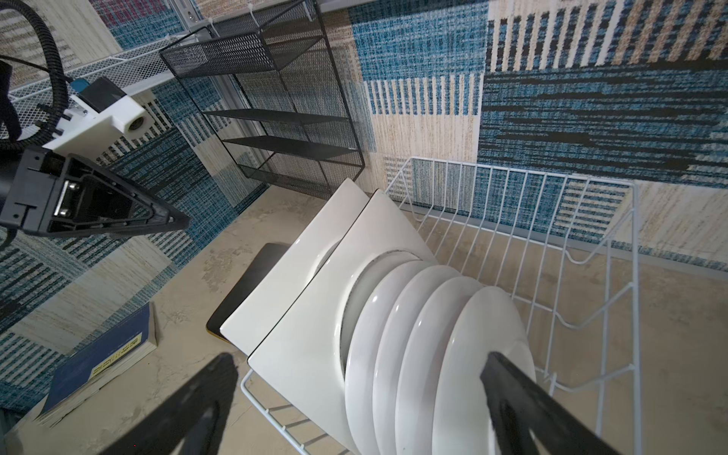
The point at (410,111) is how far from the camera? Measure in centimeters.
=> The depth is 48.1 cm.
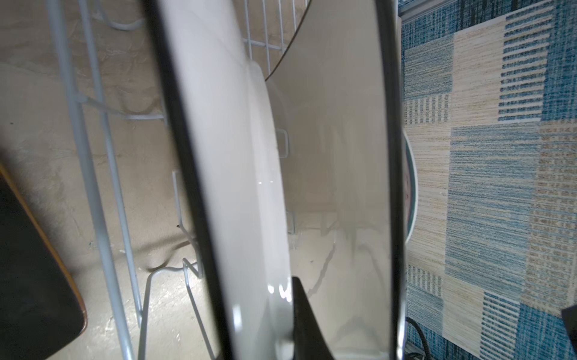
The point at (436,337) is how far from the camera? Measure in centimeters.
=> The depth is 65.4 cm.
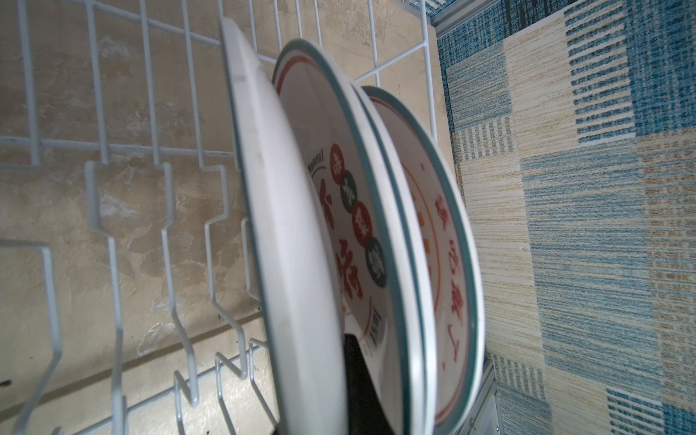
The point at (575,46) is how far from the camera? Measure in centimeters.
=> The depth is 39.6 cm.
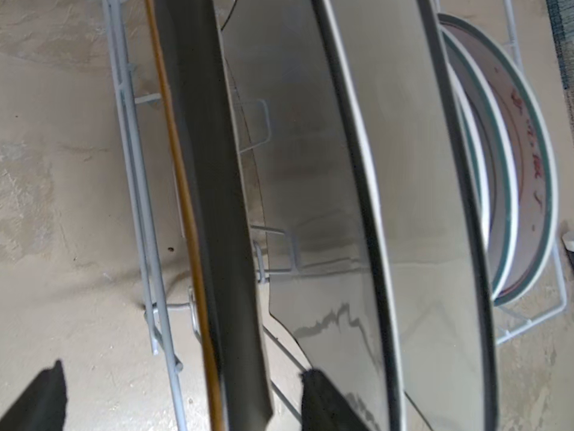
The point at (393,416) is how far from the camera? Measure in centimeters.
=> The depth is 13.0 cm.
